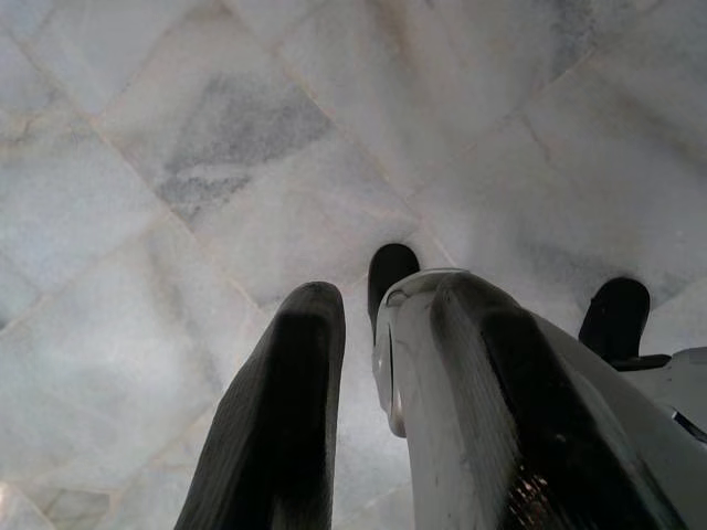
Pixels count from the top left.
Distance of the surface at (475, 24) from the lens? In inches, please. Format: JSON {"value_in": 24.1}
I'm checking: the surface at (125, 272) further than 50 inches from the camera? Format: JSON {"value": false}
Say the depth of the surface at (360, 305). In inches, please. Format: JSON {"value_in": 25.2}
